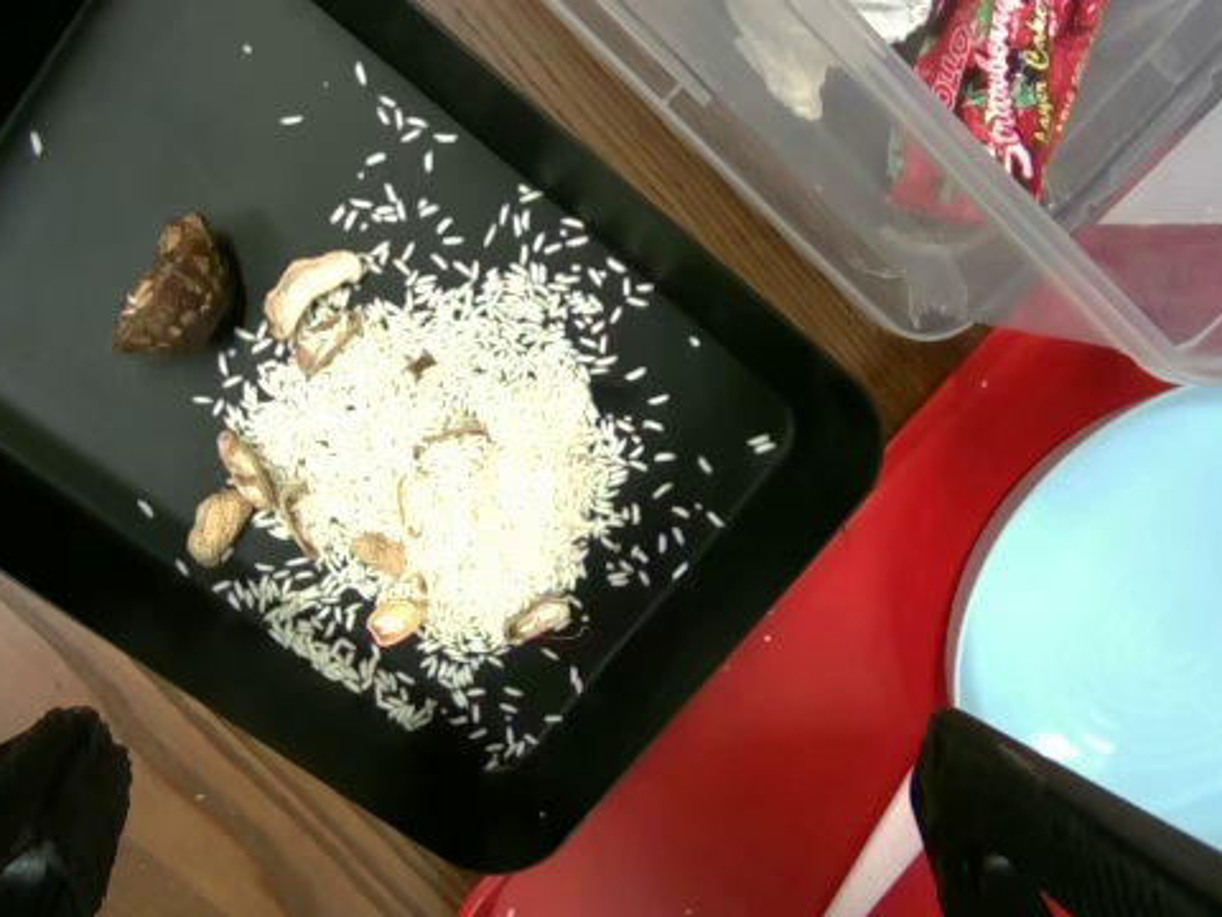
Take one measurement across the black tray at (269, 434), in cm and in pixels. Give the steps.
Real size: about 18.9 cm
Edge pixels: (129, 650), (501, 81)
Size in pixels = sqrt((501 - 129)^2 + (650 - 81)^2) = 680 px
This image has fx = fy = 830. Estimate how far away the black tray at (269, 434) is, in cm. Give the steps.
Distance = focal length * real size / size in pixels = 830 * 18.9 / 680 = 23.1 cm
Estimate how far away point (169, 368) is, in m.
0.25
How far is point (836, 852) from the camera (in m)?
0.30
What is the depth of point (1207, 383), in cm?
16.6
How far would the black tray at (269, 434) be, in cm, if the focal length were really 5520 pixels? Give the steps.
Distance = focal length * real size / size in pixels = 5520 * 18.9 / 680 = 153.4 cm
